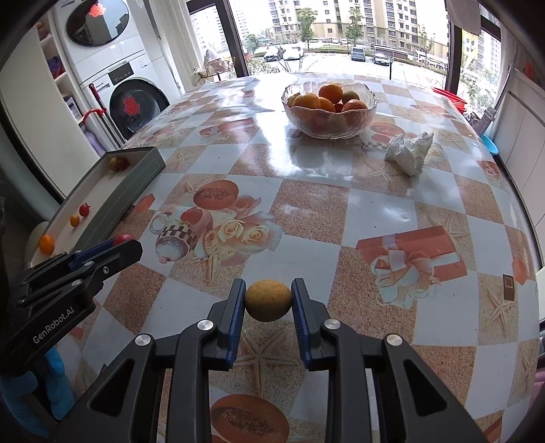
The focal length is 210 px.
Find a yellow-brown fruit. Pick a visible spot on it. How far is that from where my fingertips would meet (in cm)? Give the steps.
Where the fingertips would meet: pixel (268, 290), depth ≈ 12.9 cm
Yellow-brown fruit: pixel (268, 300), depth ≈ 10.4 cm
Forward = object depth - fingertip depth = 10.4 - 12.9 = -2.5 cm
Right of the fingertips ≈ 0.0 cm
Down from the fingertips ≈ -0.2 cm
Distance = √(forward² + right² + down²) = √((-2.5)² + 0.0² + (-0.2)²) = 2.5 cm
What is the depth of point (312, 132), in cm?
22.2
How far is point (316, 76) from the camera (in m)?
0.396
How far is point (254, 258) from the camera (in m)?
0.160
